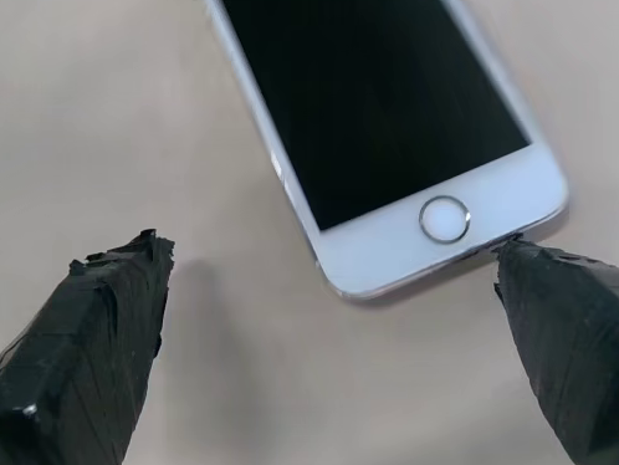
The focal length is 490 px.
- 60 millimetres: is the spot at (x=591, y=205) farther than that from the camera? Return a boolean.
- True
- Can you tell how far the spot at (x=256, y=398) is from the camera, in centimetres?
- 10.4 centimetres.
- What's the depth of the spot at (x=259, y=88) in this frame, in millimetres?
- 116 millimetres.
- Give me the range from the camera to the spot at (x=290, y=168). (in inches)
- 4.4 inches.
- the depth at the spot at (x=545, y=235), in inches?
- 4.4 inches.
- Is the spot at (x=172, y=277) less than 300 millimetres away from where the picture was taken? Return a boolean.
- True
